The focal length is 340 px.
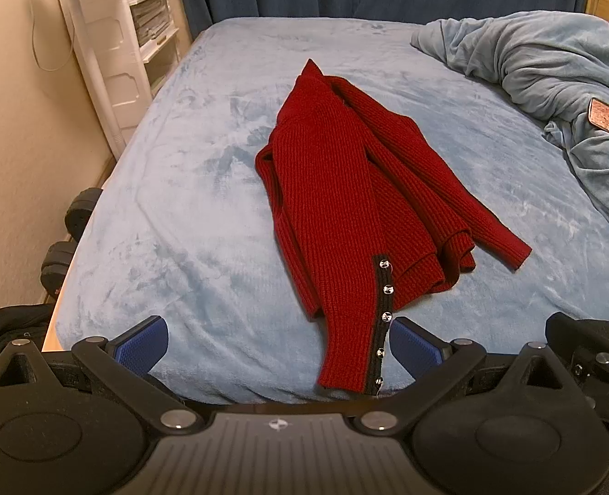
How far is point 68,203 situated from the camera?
0.94 m

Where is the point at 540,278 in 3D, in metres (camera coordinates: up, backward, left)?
(-0.039, -0.327, -0.278)

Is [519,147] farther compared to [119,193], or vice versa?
[519,147]

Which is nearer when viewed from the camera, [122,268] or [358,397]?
[358,397]

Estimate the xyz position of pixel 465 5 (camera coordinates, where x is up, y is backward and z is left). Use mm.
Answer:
(1164, -1204, -814)

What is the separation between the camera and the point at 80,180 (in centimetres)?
100.9

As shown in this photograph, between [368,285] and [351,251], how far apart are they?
0.04 m

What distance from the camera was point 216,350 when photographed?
0.27m

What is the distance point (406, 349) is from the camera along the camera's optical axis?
12.2 centimetres

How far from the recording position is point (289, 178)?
1.271 feet

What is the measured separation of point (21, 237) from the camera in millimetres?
714

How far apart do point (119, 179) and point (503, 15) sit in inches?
72.43

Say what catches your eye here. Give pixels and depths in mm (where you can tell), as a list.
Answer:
- black snap-button strip (382,320)
- bed (116,224): 370 mm

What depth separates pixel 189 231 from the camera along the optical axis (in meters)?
0.36

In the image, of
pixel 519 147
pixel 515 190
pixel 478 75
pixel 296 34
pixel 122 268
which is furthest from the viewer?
pixel 296 34

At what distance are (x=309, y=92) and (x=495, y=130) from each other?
0.45 meters

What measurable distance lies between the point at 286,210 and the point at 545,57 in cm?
87.3

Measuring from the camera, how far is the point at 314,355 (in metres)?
0.27
